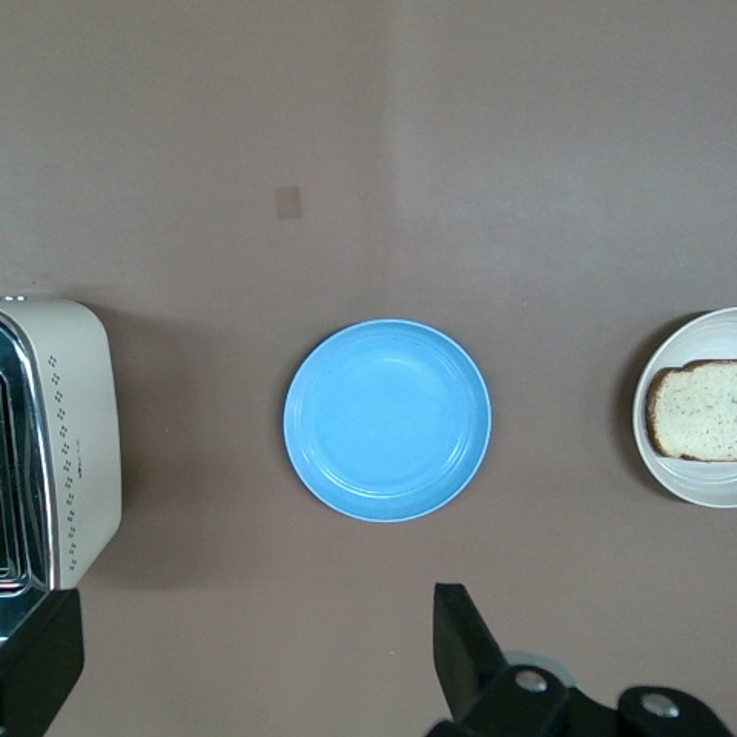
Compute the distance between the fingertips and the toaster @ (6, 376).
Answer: about 30.8 cm
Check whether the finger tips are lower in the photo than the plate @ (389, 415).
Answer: yes
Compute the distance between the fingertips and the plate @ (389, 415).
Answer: about 43.2 cm
